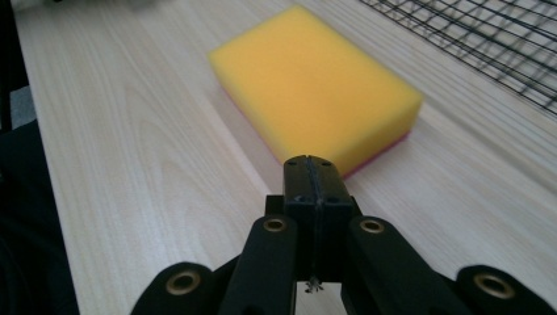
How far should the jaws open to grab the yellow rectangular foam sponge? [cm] approximately 7.0 cm
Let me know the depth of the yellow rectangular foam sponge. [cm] approximately 13.8 cm
